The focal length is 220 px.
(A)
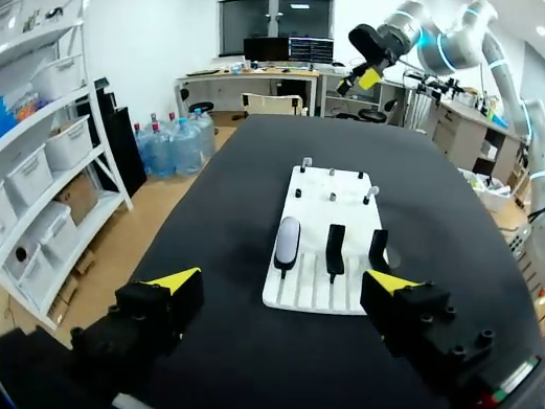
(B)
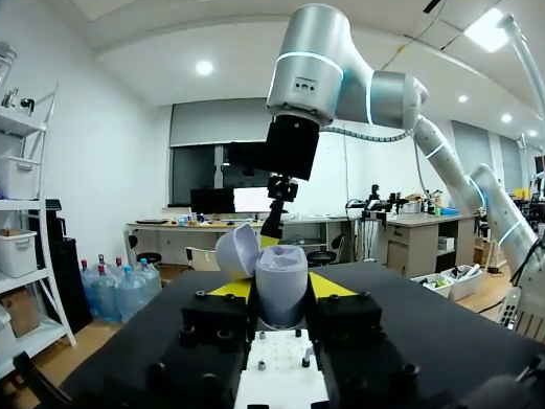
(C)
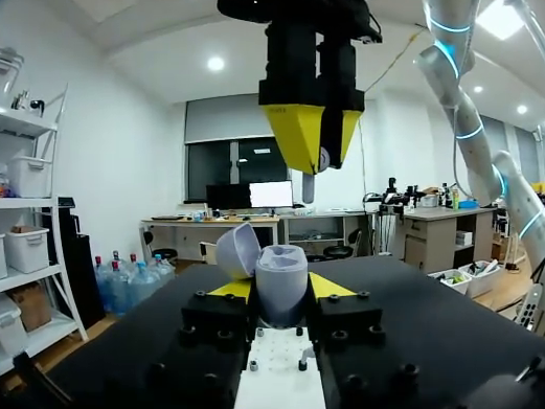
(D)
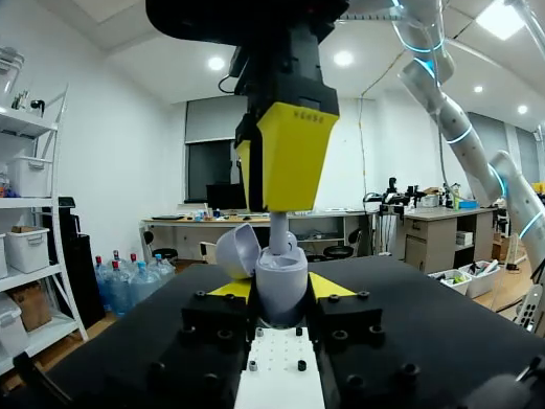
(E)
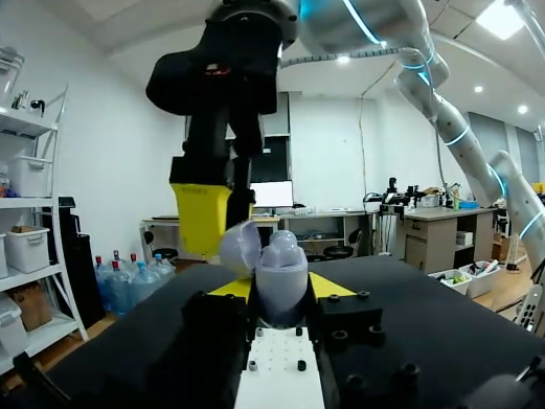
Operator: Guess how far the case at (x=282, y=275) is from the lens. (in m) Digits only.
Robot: 0.090
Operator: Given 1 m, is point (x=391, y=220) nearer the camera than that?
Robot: No.
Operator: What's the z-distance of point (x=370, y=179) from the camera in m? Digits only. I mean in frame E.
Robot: 2.858
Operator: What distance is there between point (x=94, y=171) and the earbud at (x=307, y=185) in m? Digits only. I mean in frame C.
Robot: 2.290
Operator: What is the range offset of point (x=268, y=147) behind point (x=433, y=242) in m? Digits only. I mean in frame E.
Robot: 1.623
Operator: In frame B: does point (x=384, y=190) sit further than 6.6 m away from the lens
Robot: No.
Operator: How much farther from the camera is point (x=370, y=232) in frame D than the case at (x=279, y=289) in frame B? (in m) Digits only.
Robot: 2.443
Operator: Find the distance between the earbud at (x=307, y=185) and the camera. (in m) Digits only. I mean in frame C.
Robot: 0.126
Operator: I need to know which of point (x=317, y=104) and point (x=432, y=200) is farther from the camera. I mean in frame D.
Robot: point (x=432, y=200)
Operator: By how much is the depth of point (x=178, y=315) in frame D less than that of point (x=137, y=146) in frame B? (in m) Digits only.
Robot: 2.127
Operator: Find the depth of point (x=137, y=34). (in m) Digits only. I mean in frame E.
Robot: 1.292
